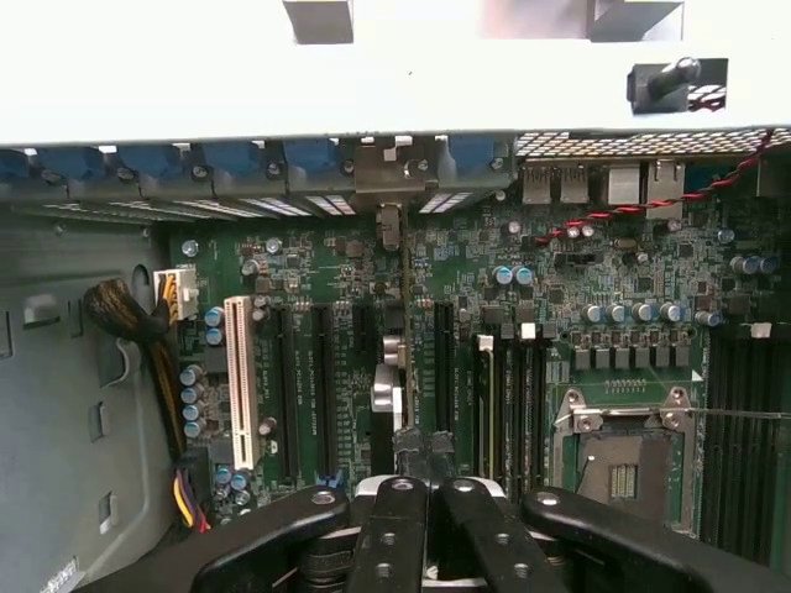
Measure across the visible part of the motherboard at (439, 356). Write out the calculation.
Physical size ~ 27.6 cm
Endpoints: (181, 352), (710, 361)
Size in pixels = sqrt((710 - 181)**2 + (361 - 352)**2) = 529 px
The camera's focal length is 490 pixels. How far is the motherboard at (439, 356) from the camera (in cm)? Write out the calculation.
Depth = focal length * physical size / size in pixels = 490 * 27.6 / 529 = 25.6 cm
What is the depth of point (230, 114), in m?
0.092
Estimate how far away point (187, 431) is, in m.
0.246
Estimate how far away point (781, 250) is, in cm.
24.9
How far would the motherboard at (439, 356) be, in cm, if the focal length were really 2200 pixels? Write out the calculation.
Depth = focal length * physical size / size in pixels = 2200 * 27.6 / 529 = 114.8 cm
